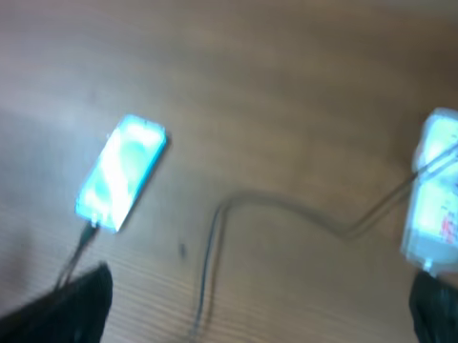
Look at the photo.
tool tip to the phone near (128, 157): 38.2 centimetres
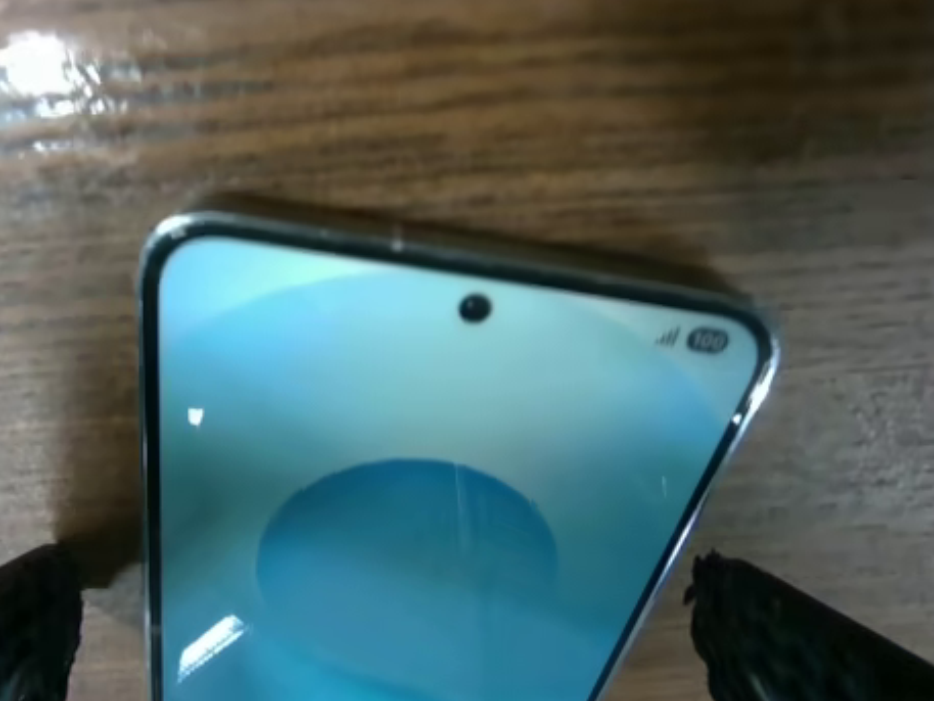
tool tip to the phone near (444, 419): 3.1 centimetres
